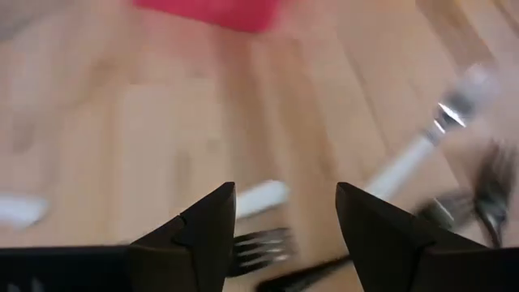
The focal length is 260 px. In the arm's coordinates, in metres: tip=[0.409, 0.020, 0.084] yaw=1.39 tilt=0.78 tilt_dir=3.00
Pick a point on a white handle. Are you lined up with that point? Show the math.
White handle: at (261, 195)
Spot straight below the gripper: (281, 225)
Error right in the image: about -0.014 m
Error up in the image: about 0.020 m
Image right, in the arm's axes = (cos(yaw), sin(yaw)) = (cos(1.39), sin(1.39)) = (0.180, 0.984)
Image up, in the arm's axes = (-sin(yaw), cos(yaw)) = (-0.984, 0.180)
Move = error right * image right + error up * image up = -0.014 * (0.180, 0.984) + 0.020 * (-0.984, 0.180) = (-0.022, -0.010) m
Goal = tip + move = (0.409, 0.020) + (-0.022, -0.010) = (0.387, 0.010) m
Distance to move = sqrt((-0.022)^2 + (-0.010)^2) = 0.024 m
Lined up (within 0.02 m)? 0.024 >= 0.02, so no
